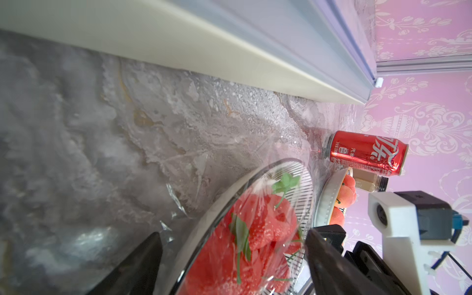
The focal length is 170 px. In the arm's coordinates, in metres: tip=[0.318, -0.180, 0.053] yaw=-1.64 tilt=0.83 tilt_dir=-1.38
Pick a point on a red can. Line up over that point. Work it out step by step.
Red can: pixel (374, 154)
Where the gripper would land: (194, 206)
Offset right in the picture ≈ 0.314 m
Offset up in the picture ≈ -0.021 m (as if seen from straight overhead; perspective puts the point's pixel above the landing spot)
Picture right, in the arm's axes = (cos(yaw), sin(yaw)) = (cos(-1.64), sin(-1.64)) = (-0.069, -0.998)
Picture up, in the arm's axes = (-sin(yaw), cos(yaw)) = (0.998, -0.069)
Move = offset right · picture right + offset up · picture up = 0.314 · (-0.069, -0.998) + (-0.021) · (0.998, -0.069) = (-0.043, -0.312) m
Target = tip + move = (0.318, -0.180) + (-0.043, -0.312) = (0.275, -0.492) m
Length of the move = √((-0.043)² + (-0.312)²) = 0.315 m
Lined up before moving (within 0.02 m)? 0.315 ≥ 0.02, so no
